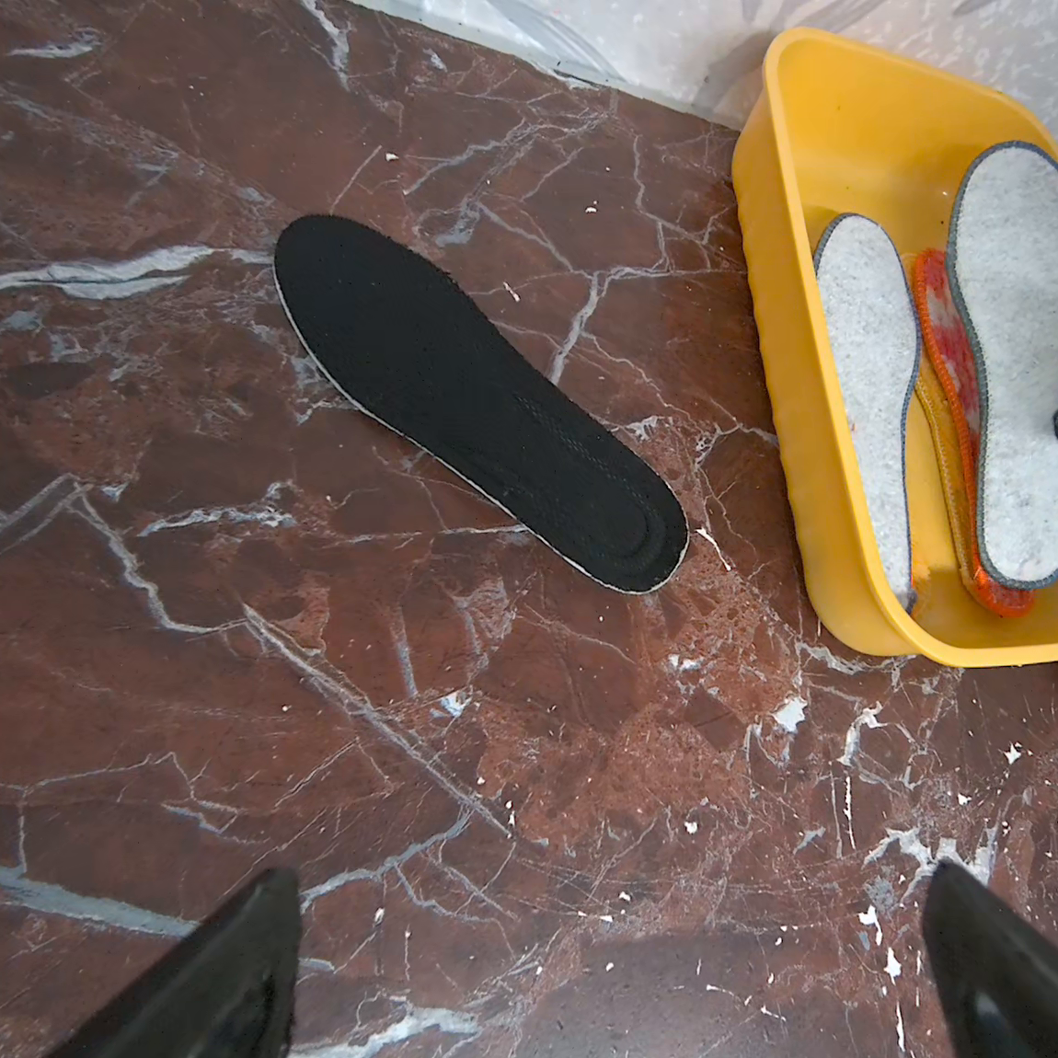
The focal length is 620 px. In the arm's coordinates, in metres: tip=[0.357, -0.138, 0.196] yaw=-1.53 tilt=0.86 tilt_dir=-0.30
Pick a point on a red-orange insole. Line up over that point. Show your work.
Red-orange insole: at (949, 349)
Going straight down, the gripper lands at: (457, 822)
Gap right in the picture ≈ 0.288 m
Gap up in the picture ≈ 0.261 m
Picture right, in the arm's axes = (cos(yaw), sin(yaw)) = (cos(-1.53), sin(-1.53)) = (0.041, -0.999)
Picture up, in the arm's axes = (-sin(yaw), cos(yaw)) = (0.999, 0.041)
Move = gap right · picture right + gap up · picture up = 0.288 · (0.041, -0.999) + 0.261 · (0.999, 0.041) = (0.273, -0.277) m
New position = tip + move = (0.357, -0.138) + (0.273, -0.277) = (0.630, -0.415) m
Distance to move = √(0.273² + (-0.277)²) = 0.389 m
Lined up before the move (within 0.02 m)? 0.389 ≥ 0.02, so no
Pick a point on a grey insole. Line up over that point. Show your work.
Grey insole: at (1021, 363)
Going straight down, the gripper lands at: (457, 822)
Gap right in the picture ≈ 0.300 m
Gap up in the picture ≈ 0.232 m
Picture right, in the arm's axes = (cos(yaw), sin(yaw)) = (cos(-1.53), sin(-1.53)) = (0.041, -0.999)
Picture up, in the arm's axes = (-sin(yaw), cos(yaw)) = (0.999, 0.041)
Move = gap right · picture right + gap up · picture up = 0.300 · (0.041, -0.999) + 0.232 · (0.999, 0.041) = (0.244, -0.290) m
New position = tip + move = (0.357, -0.138) + (0.244, -0.290) = (0.601, -0.428) m
Distance to move = √(0.244² + (-0.290)²) = 0.379 m
Lined up before the move (within 0.02 m)? 0.379 ≥ 0.02, so no
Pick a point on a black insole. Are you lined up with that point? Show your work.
Black insole: at (474, 401)
Going straight down, the gripper lands at: (457, 822)
Gap right in the picture ≈ -0.008 m (measured in the arm's xy plane; from this camera angle, the point appears right of the landing spot)
Gap up in the picture ≈ 0.177 m
Picture right, in the arm's axes = (cos(yaw), sin(yaw)) = (cos(-1.53), sin(-1.53)) = (0.041, -0.999)
Picture up, in the arm's axes = (-sin(yaw), cos(yaw)) = (0.999, 0.041)
Move = gap right · picture right + gap up · picture up = -0.008 · (0.041, -0.999) + 0.177 · (0.999, 0.041) = (0.176, 0.015) m
New position = tip + move = (0.357, -0.138) + (0.176, 0.015) = (0.533, -0.123) m
Distance to move = √(0.176² + 0.015²) = 0.177 m
Lined up (within 0.02 m)? 0.177 ≥ 0.02, so no
